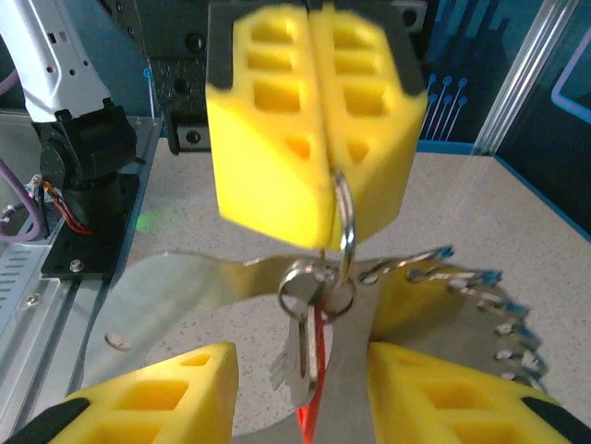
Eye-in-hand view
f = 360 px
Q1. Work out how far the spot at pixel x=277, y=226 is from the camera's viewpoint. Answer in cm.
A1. 7.8

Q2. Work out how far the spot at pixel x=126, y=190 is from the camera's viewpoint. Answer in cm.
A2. 50.5

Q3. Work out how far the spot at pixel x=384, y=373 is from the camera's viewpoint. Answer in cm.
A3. 7.6

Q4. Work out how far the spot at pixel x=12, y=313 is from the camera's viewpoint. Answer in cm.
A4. 34.4

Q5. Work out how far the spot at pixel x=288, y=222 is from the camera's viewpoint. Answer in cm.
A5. 7.4

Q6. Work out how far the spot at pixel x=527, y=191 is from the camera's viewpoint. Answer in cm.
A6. 70.4

